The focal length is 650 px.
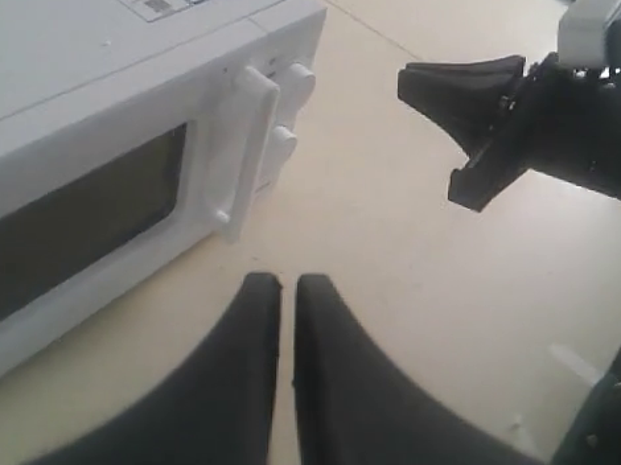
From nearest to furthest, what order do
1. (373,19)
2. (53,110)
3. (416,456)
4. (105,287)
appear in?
(416,456), (53,110), (105,287), (373,19)

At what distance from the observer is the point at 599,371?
0.632 m

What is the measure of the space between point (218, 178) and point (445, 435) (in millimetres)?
472

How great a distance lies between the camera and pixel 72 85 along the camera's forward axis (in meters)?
0.375

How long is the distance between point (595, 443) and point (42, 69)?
52.5 cm

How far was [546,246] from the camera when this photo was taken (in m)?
0.711

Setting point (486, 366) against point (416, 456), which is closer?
point (416, 456)

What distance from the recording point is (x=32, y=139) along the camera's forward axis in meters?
0.344

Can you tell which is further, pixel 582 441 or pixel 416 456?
pixel 582 441

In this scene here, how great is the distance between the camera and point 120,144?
40.0cm

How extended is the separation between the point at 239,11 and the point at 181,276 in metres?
0.260

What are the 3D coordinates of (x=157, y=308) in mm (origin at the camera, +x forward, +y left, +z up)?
(585, 135, -67)

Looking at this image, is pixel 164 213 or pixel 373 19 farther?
pixel 373 19

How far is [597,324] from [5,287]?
0.538 m

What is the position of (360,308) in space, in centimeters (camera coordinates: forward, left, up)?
(62.1, -4.6, -7.1)

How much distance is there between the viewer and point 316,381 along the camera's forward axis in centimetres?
8.3

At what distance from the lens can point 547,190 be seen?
763mm

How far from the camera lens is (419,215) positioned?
704 mm

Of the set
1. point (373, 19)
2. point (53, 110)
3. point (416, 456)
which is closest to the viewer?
point (416, 456)

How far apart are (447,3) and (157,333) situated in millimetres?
685

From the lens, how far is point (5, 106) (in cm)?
35.6

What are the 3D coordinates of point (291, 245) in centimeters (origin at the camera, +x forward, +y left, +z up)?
(65.0, 1.9, -1.2)

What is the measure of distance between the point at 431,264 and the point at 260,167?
23.8 cm
